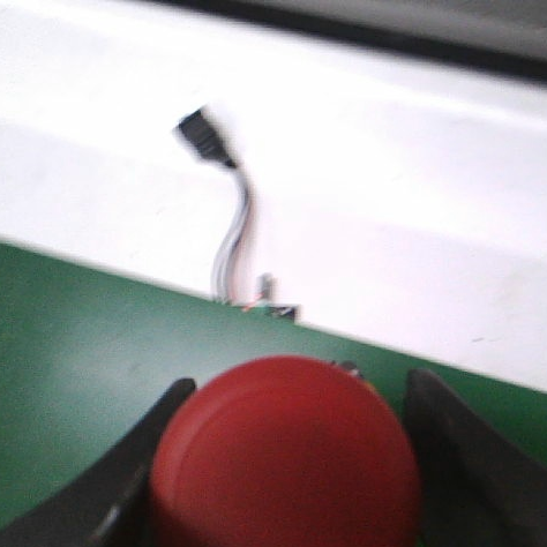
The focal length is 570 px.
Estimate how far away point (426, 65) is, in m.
0.342
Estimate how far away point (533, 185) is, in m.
0.319
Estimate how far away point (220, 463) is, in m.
0.078
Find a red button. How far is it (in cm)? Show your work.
Position in the image: (284, 456)
Opposite edges: (155, 454), (413, 454)
Span in the image = 413 − 155 = 258 px
Real span ≈ 3.6 cm
Depth = focal length × real span ÷ span in the image = 570 × 3.6 ÷ 258 = 8.0 cm
